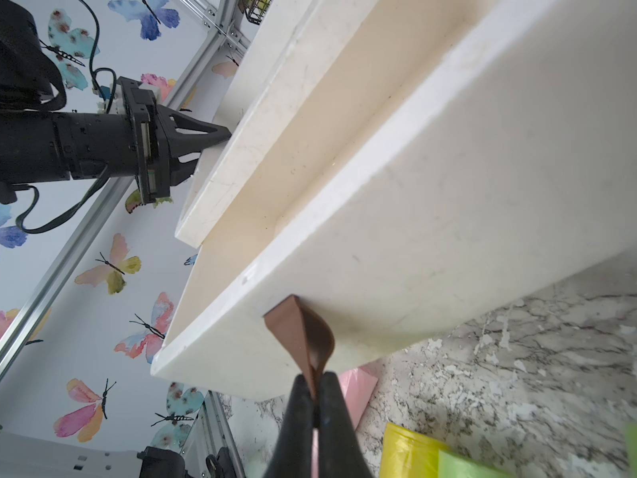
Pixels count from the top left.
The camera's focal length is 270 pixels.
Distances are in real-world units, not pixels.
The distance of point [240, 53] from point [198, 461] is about 866 millimeters.
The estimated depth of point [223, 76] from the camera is 664 millimeters.
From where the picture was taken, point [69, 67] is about 530 millimeters away.
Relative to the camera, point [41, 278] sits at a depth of 500 millimeters.
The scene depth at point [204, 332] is 113 millimeters.
